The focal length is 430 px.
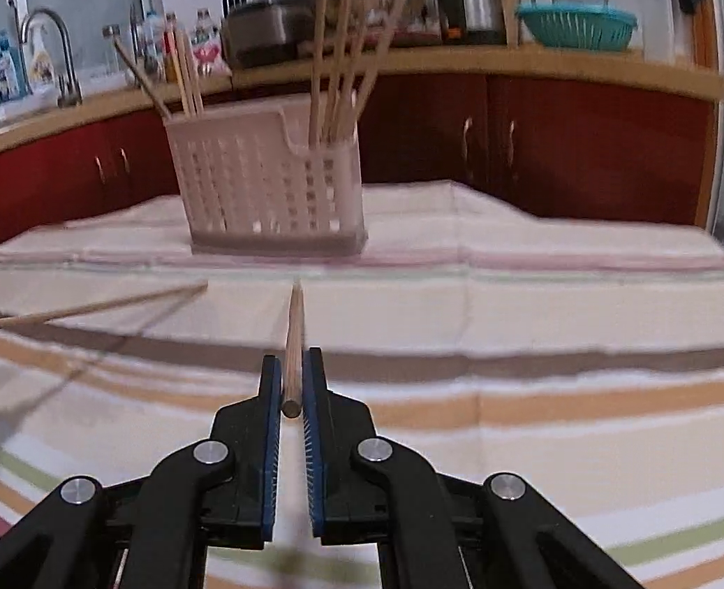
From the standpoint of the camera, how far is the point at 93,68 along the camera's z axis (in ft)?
3.879

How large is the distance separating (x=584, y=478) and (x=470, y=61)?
63.2 cm

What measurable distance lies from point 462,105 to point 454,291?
468mm

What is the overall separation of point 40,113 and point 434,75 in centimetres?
125.1

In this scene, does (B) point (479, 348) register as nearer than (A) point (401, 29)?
Yes

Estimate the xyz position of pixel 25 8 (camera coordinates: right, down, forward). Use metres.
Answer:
(-1.134, -1.002, 0.885)

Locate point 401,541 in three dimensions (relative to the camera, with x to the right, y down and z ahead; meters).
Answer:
(0.007, 0.036, 0.056)

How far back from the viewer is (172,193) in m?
0.965

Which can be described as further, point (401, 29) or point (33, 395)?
point (401, 29)

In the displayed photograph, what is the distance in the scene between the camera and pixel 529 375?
241mm

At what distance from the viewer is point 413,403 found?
0.767 ft

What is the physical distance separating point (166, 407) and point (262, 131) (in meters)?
0.236

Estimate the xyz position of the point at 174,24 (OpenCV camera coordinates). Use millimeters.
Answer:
(-582, -883, 1097)

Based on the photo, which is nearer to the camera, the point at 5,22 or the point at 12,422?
the point at 12,422

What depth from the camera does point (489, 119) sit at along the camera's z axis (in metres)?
0.646

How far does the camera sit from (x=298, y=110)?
1.113 ft

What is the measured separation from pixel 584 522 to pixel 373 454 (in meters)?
0.148

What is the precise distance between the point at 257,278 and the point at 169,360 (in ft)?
0.400

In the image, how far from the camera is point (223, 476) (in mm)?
71

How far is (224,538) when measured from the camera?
0.208 feet

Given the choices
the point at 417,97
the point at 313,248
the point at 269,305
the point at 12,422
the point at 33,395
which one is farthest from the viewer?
the point at 417,97

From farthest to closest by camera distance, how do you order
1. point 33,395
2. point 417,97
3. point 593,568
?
point 417,97 > point 33,395 > point 593,568

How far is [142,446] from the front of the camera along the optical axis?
20.5 centimetres
